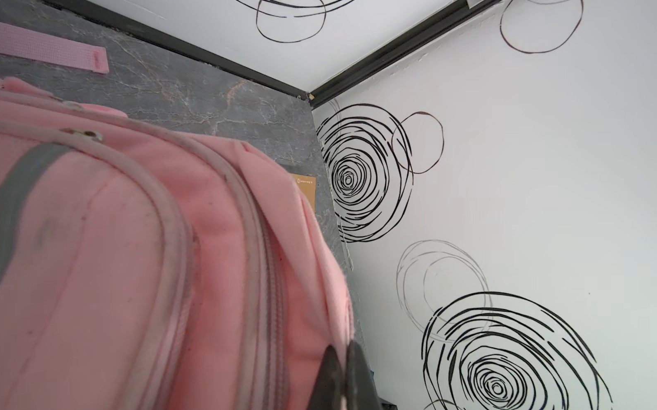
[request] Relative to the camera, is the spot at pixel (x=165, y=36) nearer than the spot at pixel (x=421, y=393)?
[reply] Yes
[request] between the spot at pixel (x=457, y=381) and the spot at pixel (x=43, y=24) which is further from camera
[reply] spot at pixel (x=457, y=381)
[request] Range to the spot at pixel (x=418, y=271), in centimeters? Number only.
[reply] 59.9
